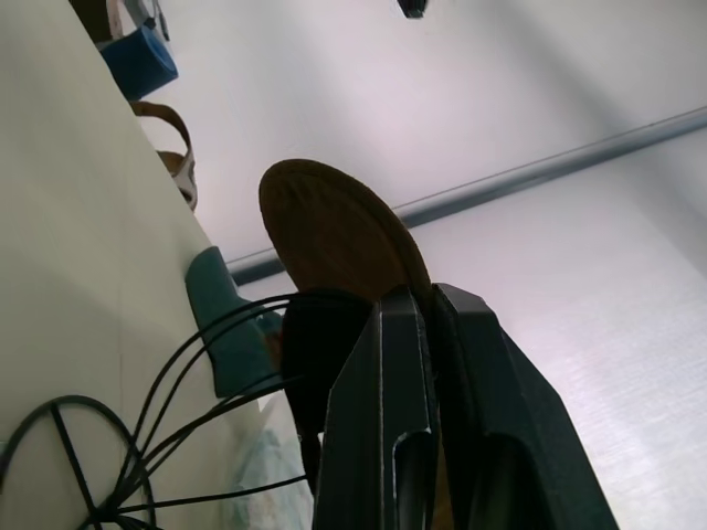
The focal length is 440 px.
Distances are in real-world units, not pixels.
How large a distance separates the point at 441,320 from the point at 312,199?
59 mm

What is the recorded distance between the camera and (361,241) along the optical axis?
0.372 feet

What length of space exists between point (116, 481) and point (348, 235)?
220 millimetres

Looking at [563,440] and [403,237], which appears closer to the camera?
[563,440]

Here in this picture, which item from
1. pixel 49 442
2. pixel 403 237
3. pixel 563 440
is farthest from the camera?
pixel 49 442

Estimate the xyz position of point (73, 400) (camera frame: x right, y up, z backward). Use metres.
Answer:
(-0.147, -0.073, -0.231)

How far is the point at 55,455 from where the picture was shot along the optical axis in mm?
209

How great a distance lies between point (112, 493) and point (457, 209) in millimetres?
790

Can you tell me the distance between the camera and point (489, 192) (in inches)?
36.02

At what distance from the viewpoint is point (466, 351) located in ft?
0.228

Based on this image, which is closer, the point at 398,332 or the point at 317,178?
the point at 398,332

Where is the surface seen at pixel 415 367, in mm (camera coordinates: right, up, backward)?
(11, -16, -67)

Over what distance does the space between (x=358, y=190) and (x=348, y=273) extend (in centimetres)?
2.6

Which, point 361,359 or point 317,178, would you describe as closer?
point 361,359

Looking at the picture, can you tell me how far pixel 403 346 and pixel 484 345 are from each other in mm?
13

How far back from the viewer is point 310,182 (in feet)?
0.404

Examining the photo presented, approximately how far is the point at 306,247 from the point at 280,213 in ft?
0.050

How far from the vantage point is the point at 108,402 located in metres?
0.261

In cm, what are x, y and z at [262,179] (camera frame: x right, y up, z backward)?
(-2.8, 2.8, -14.2)

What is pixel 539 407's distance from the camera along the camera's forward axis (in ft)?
0.206

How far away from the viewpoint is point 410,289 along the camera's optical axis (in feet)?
0.319

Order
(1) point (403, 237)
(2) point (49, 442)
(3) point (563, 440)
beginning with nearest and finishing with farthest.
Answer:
1. (3) point (563, 440)
2. (1) point (403, 237)
3. (2) point (49, 442)

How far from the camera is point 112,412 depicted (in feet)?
0.839
